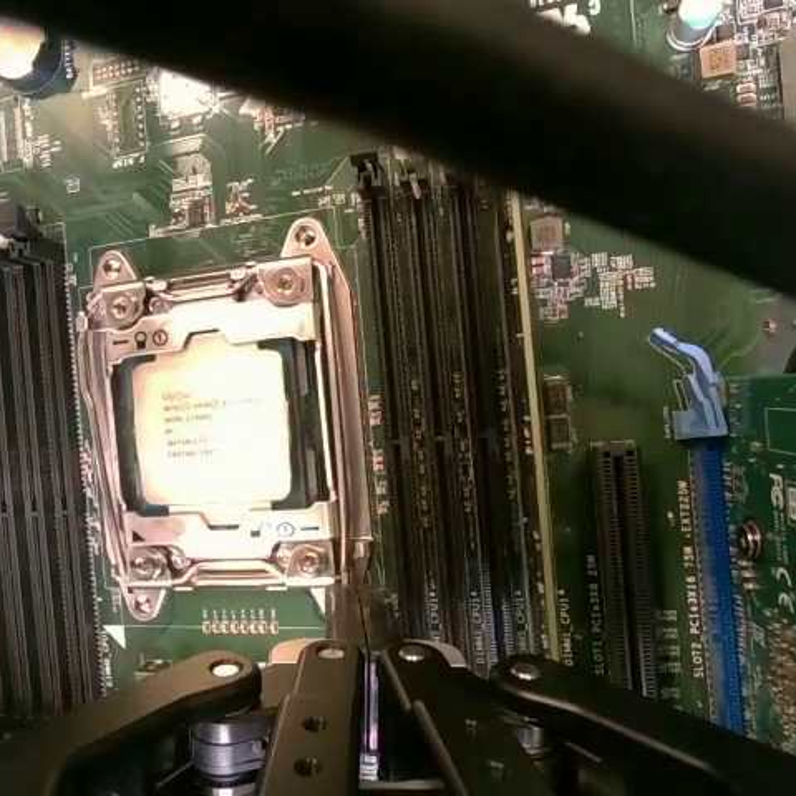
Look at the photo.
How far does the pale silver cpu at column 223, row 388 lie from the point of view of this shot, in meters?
Estimated at 0.165 m.

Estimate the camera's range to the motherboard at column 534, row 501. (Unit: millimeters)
Somewhere near 154 mm.

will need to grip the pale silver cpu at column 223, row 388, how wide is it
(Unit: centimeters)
Roughly 7.4 cm.

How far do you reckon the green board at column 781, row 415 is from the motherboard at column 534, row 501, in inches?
Just about 2.2 in.

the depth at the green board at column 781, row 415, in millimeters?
108 mm from the camera.

